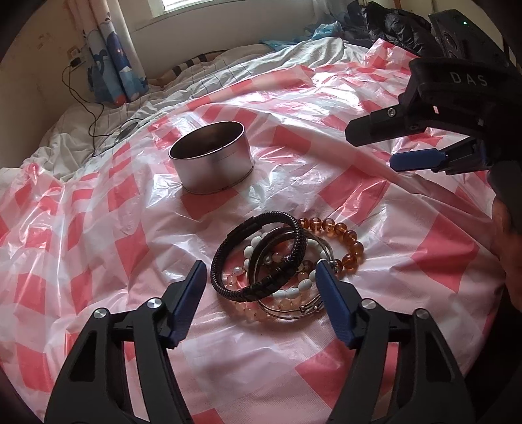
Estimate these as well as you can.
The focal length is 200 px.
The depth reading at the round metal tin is 7.6 inches.
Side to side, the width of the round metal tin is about 3.5 inches.
